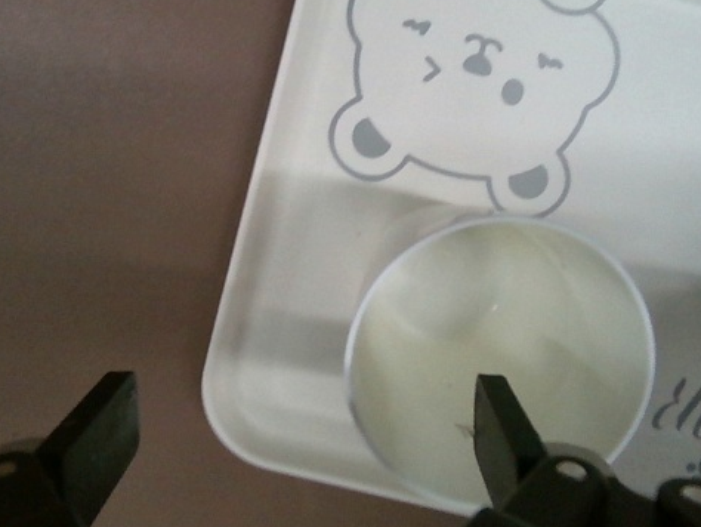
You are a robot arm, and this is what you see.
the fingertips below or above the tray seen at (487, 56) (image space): below
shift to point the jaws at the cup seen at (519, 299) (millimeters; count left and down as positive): -78, -15
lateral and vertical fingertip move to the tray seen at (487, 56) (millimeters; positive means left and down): -64, -106
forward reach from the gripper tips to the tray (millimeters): 58
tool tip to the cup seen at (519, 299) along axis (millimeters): 57
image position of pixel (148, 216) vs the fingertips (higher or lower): higher
